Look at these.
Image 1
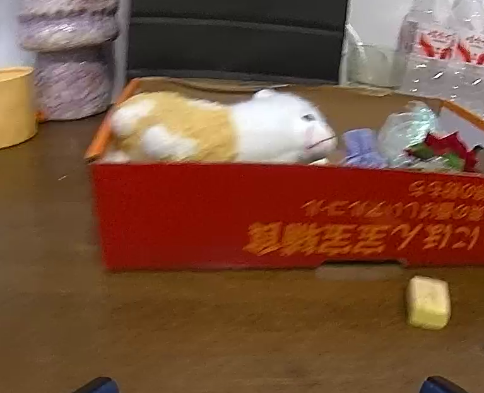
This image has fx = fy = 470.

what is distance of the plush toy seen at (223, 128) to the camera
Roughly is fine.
0.26 metres
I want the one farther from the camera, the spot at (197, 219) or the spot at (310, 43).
The spot at (310, 43)
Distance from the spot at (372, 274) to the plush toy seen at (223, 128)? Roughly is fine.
0.13 metres
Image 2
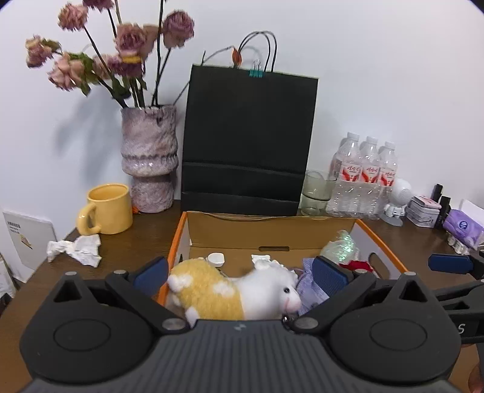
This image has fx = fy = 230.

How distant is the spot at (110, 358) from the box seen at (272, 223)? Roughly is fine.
0.36 metres
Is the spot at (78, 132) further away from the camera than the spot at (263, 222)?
Yes
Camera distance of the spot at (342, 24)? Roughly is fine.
0.40 metres
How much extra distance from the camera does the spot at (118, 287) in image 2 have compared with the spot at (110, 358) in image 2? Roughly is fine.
0.04 metres
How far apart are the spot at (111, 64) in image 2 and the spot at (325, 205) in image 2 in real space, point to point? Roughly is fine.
0.56 metres
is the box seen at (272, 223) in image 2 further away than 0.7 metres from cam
No
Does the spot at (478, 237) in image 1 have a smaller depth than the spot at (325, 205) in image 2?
Yes
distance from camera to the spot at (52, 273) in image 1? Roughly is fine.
0.27 metres
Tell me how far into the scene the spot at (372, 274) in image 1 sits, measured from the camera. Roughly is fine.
0.28 metres
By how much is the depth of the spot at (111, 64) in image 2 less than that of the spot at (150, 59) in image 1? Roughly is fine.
0.26 metres
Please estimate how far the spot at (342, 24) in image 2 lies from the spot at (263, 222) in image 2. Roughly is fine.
0.54 metres
